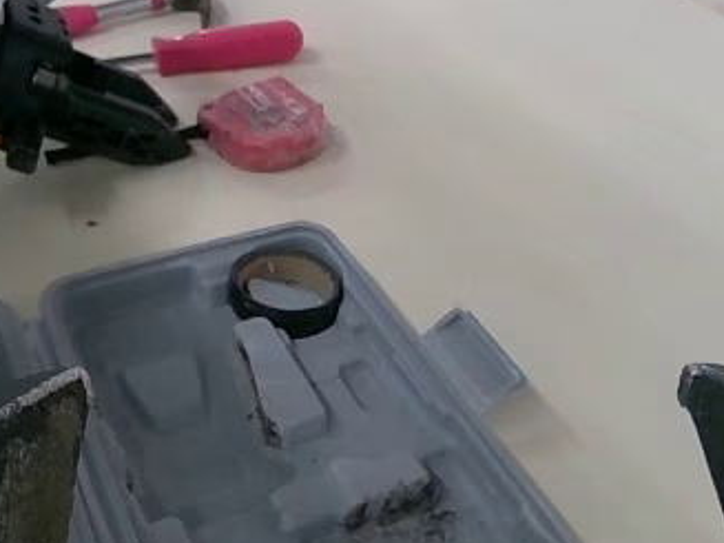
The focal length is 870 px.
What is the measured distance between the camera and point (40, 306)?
0.311m

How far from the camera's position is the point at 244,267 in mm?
345

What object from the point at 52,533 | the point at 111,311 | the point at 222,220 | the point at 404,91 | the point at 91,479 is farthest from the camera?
the point at 404,91

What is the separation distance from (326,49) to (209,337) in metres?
0.279

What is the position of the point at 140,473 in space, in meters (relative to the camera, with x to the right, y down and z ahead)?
(-0.072, 0.065, 0.274)

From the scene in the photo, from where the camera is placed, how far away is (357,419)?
0.998ft

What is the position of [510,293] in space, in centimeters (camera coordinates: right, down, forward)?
(6.2, 1.0, 37.7)

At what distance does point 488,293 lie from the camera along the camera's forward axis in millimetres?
375

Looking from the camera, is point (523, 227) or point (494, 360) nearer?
point (494, 360)

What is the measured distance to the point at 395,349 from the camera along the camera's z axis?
1.087 ft

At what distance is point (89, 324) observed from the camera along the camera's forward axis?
0.318 m

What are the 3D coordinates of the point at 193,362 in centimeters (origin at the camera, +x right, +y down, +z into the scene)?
(-6.2, 3.3, 31.5)

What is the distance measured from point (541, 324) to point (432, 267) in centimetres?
5.4

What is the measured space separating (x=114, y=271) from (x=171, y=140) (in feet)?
0.393

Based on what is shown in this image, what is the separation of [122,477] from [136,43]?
33.2cm

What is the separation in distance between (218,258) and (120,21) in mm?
265

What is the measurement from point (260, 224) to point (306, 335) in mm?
87

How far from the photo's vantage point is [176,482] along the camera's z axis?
272 mm

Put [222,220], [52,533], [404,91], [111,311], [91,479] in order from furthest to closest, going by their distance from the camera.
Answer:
1. [404,91]
2. [222,220]
3. [111,311]
4. [91,479]
5. [52,533]

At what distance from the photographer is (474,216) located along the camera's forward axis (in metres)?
0.423

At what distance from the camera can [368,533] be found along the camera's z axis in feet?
0.883

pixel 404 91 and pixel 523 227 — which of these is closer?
pixel 523 227
